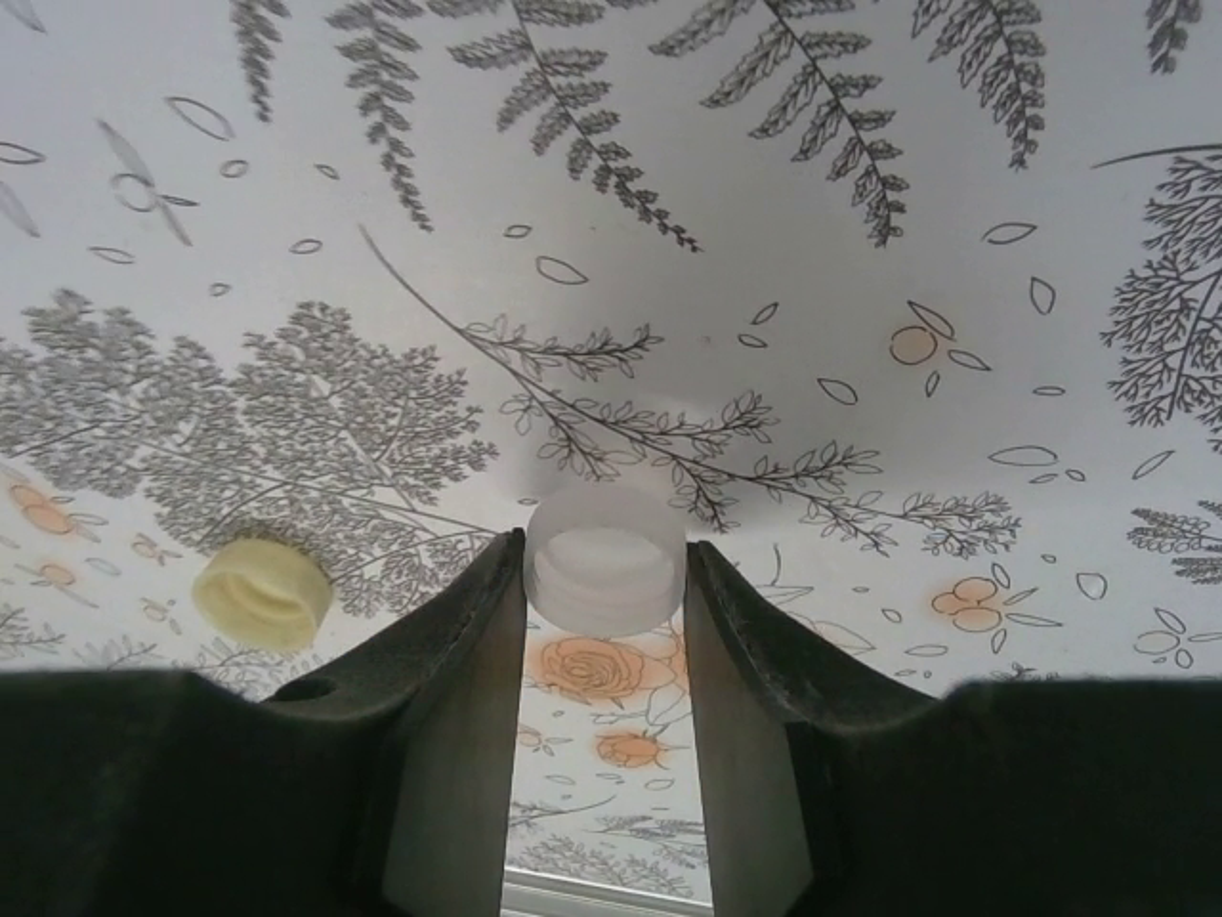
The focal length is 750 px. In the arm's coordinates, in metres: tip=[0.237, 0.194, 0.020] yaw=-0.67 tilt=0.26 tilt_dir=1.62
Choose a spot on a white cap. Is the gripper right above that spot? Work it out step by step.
White cap: at (606, 554)
Going straight down, the gripper lands at: (606, 552)
Offset right in the image ≈ 0.003 m
Offset up in the image ≈ 0.010 m
Image right, in the arm's axes = (cos(yaw), sin(yaw)) = (cos(-0.67), sin(-0.67)) = (0.784, -0.621)
Image up, in the arm's axes = (-sin(yaw), cos(yaw)) = (0.621, 0.784)
Move = offset right × image right + offset up × image up = 0.003 × (0.784, -0.621) + 0.010 × (0.621, 0.784) = (0.009, 0.006) m
Goal = tip + move = (0.237, 0.194) + (0.009, 0.006) = (0.246, 0.200) m
Distance to move = √(0.009² + 0.006²) = 0.011 m
Lined up (within 0.02 m)? 0.011 < 0.02, so yes
